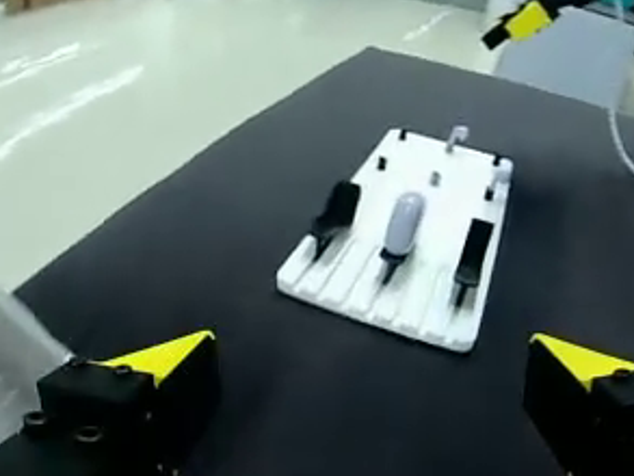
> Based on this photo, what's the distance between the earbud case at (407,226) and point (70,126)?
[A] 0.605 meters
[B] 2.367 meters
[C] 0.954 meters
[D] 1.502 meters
B
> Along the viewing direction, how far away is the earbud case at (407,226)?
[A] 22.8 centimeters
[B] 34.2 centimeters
B
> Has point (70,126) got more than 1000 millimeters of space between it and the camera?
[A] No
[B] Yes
B
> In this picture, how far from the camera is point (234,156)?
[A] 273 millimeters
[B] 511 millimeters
B
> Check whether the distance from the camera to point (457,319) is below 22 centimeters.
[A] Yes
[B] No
B
